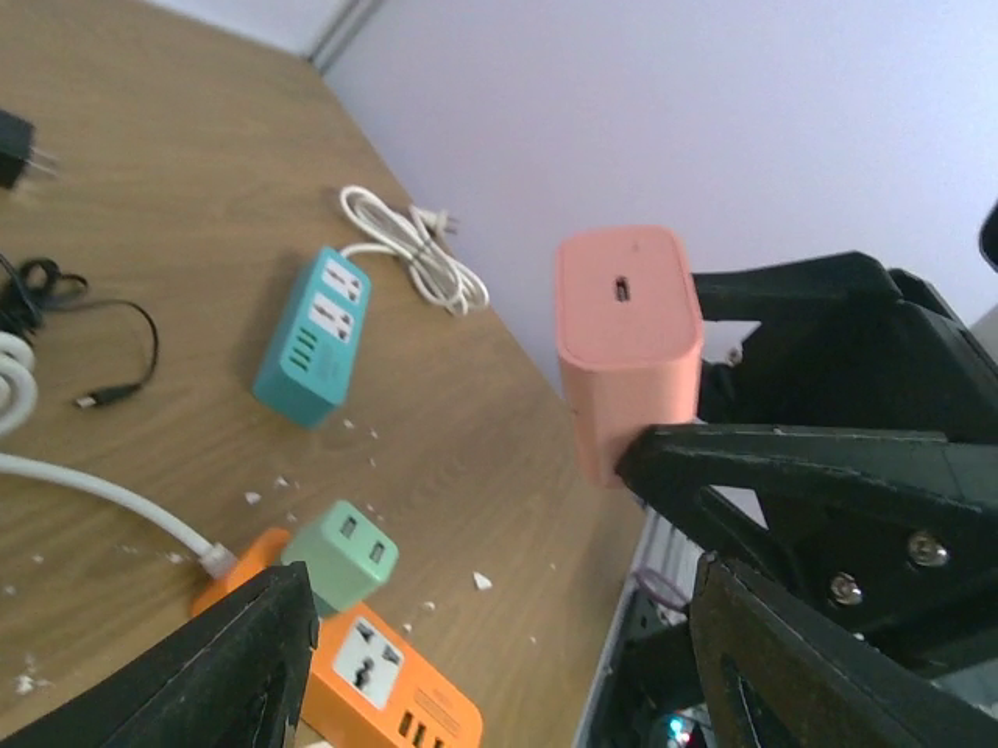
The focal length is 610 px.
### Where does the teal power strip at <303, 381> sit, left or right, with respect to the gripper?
Left

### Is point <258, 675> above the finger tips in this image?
No

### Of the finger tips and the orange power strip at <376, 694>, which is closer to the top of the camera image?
The finger tips

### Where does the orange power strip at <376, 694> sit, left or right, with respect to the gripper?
Left

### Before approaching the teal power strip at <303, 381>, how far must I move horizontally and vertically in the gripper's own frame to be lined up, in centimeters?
12.1 cm to the left, 9.1 cm down

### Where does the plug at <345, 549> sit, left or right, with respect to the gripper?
Left

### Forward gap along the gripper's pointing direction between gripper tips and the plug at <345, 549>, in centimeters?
14.1 cm

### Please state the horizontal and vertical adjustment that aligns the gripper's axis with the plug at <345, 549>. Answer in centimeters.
6.8 cm to the left, 11.2 cm down

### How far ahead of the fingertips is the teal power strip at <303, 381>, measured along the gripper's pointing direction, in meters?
0.271 m

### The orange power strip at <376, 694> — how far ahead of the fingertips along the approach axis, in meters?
0.128 m

